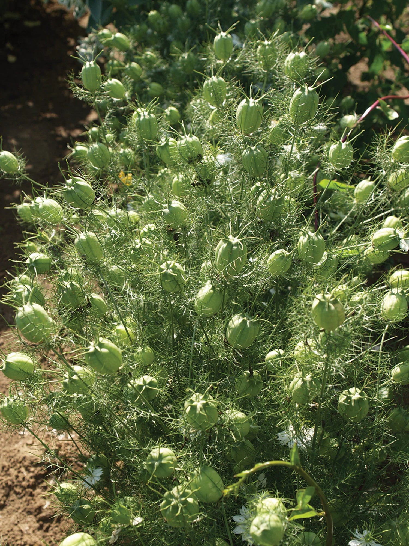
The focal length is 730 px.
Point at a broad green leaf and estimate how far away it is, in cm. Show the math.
Location: (334, 185)
Edge pixels: (318, 182), (353, 188)
Size in the image = sqrt((353 - 318)^2 + (188 - 182)^2) = 36 px
Actual size: about 2.7 cm
Depth = focal length * actual size / size in the image = 730 * 2.7 / 36 = 54.8 cm
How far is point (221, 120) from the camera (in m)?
0.524
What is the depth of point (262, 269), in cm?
48.1
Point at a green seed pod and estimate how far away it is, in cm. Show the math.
Location: (230, 256)
Edge pixels: (226, 278), (234, 237)
Size in the image = sqrt((234 - 226)^2 + (278 - 237)^2) = 42 px
Actual size: about 2.5 cm
Depth = focal length * actual size / size in the image = 730 * 2.5 / 42 = 43.5 cm
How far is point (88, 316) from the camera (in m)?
0.506
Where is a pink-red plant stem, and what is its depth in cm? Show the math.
Location: (315, 197)
Edge pixels: (315, 231), (319, 161)
Size in the image = sqrt((319 - 315)^2 + (231 - 161)^2) = 70 px
Actual size: about 5.5 cm
Depth = focal length * actual size / size in the image = 730 * 5.5 / 70 = 57.4 cm
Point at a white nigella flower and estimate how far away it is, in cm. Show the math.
Location: (294, 437)
Edge pixels: (277, 437), (313, 436)
Size in the image = sqrt((313 - 277)^2 + (437 - 436)^2) = 36 px
Actual size: about 2.3 cm
Depth = focal length * actual size / size in the image = 730 * 2.3 / 36 = 46.6 cm
